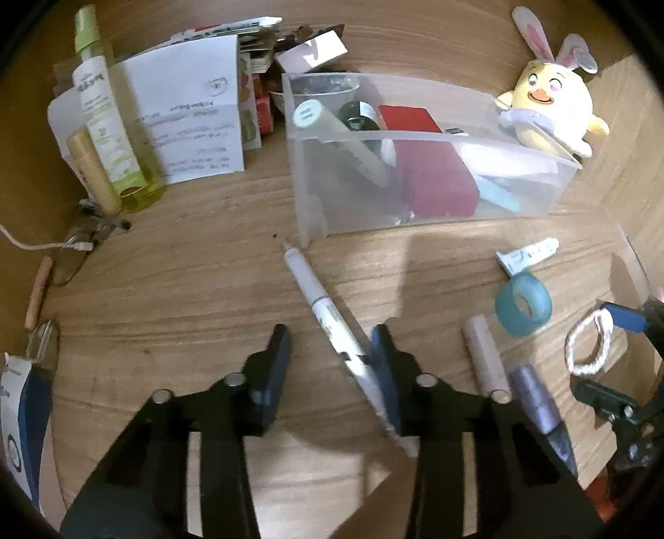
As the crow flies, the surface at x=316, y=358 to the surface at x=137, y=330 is 11.8 cm.
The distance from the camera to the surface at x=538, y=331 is 12.7 cm.
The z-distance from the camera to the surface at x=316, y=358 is 12.3 cm.
